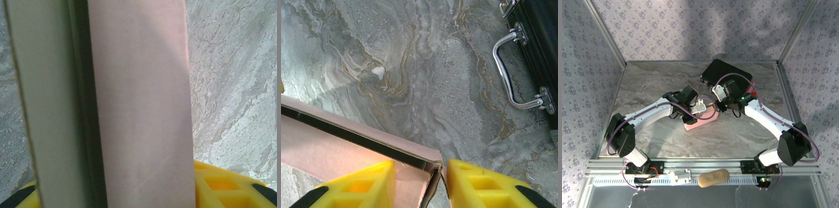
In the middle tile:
1. Could you tell me how far to the left or right the small white scrap @ (378, 71) is from the fingers?
left by 63 millimetres
2. Give the straight-line distance between the metal handle @ (504, 74) and the tool tip.
199 millimetres
3. Advance the TCP 300 millimetres along its approach direction: would it remain short of the small white scrap @ (378, 71)? (Y/N)
N
